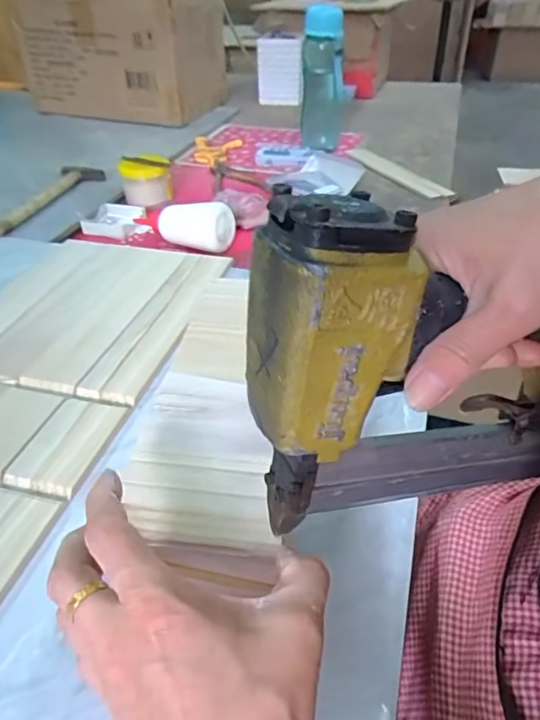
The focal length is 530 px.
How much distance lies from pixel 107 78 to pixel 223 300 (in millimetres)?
932

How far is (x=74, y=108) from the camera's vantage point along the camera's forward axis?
122.1 centimetres

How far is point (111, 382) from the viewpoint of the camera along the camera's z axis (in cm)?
46.4

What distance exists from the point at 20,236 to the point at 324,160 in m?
0.522

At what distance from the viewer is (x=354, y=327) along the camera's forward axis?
7.83 inches

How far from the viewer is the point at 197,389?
0.374m

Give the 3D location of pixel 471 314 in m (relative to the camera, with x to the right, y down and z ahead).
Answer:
(0.085, -0.019, 0.223)

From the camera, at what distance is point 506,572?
0.312 meters

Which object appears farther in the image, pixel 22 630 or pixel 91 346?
pixel 91 346

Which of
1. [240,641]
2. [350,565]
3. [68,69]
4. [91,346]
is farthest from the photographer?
[68,69]

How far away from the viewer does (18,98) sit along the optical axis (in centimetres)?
143.2

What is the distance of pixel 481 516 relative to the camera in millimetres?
355

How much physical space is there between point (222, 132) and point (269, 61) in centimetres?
30.9

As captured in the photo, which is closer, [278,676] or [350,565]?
[278,676]

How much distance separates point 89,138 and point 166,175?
39.2 centimetres

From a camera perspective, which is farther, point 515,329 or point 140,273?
point 140,273

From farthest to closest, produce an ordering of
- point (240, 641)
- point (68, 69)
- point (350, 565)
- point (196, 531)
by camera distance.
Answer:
point (68, 69), point (350, 565), point (196, 531), point (240, 641)

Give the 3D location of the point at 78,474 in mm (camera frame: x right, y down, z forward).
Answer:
(-141, 85, 387)

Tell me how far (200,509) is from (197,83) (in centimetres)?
123.6

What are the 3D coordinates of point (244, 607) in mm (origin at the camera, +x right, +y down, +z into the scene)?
(-11, 109, 231)

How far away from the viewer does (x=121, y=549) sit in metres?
0.228

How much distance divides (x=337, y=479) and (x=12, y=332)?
40.0 cm

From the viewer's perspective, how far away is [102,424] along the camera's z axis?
43.1cm
